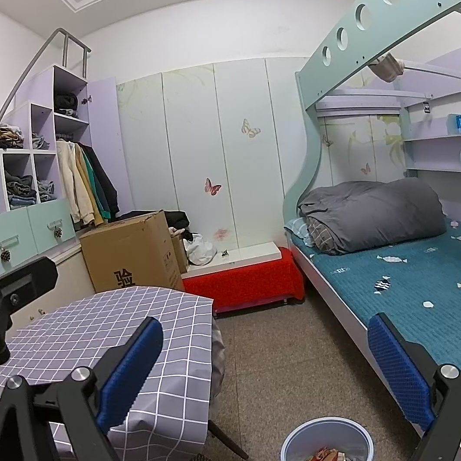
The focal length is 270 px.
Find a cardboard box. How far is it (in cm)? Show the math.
Location: (180, 252)
Edge pixels: (176, 236), (185, 272)
Span in pixels = √((185 - 176)² + (272 - 236)²) = 37 px
Actual span ≈ 25.0 cm
Distance from the camera = focal length × actual span / span in pixels = 270 × 25.0 / 37 = 182.4 cm
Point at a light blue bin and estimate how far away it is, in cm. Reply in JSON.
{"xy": [342, 434], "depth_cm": 63.2}
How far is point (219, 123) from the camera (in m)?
1.814
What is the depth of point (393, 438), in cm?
70.7
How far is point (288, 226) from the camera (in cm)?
198.9
